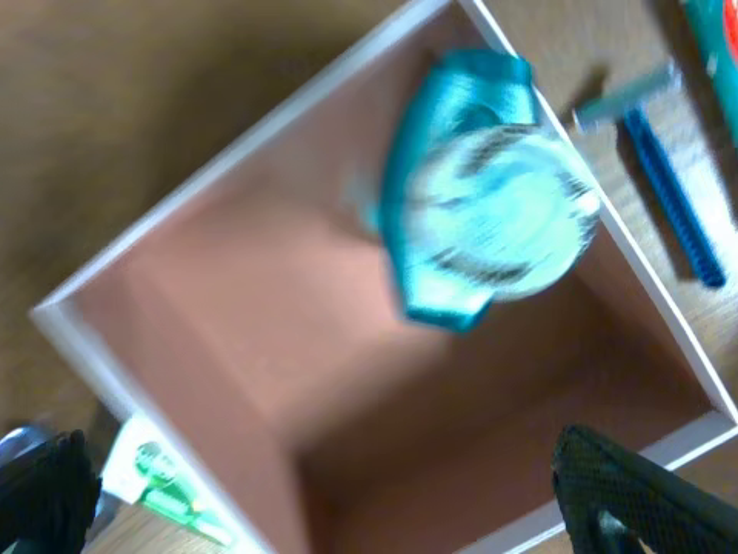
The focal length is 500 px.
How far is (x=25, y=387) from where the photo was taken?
28.8 cm

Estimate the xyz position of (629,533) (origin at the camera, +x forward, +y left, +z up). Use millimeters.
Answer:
(79, -40, -39)

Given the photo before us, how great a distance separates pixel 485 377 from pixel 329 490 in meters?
0.115

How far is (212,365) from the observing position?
27.3cm

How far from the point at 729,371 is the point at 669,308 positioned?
14.2cm

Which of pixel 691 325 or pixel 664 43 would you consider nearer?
pixel 664 43

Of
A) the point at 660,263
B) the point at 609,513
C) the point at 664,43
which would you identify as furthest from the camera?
the point at 660,263

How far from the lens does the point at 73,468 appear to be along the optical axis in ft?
0.274

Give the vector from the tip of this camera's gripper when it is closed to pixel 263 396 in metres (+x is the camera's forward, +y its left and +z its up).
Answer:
(0.191, 0.053, -0.035)

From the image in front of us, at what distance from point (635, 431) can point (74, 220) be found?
29.5cm

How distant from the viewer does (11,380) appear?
28.7 cm

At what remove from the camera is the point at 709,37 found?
0.778 ft

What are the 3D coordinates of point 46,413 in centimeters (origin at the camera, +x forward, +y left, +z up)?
(29.2, 19.9, -8.4)

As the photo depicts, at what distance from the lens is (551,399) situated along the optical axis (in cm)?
27.2

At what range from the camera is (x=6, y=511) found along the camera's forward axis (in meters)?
0.066

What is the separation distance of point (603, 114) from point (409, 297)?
17.9 centimetres

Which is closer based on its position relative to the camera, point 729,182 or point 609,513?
point 609,513

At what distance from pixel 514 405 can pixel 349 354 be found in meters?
0.097

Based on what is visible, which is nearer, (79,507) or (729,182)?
(79,507)

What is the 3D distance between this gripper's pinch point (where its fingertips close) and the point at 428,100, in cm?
8.9

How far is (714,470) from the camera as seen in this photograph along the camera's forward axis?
11.82 inches

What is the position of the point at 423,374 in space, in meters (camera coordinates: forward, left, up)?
(0.284, -0.030, -0.055)

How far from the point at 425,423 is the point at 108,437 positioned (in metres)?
0.194

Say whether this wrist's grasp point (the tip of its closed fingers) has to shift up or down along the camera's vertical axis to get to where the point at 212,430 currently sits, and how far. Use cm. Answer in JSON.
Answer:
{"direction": "down", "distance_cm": 4.0}

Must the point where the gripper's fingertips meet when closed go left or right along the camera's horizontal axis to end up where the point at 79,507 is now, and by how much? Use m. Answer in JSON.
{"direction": "left", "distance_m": 0.044}

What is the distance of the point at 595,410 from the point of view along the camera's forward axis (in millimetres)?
242

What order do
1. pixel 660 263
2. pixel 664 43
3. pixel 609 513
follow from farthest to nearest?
pixel 660 263 > pixel 664 43 > pixel 609 513
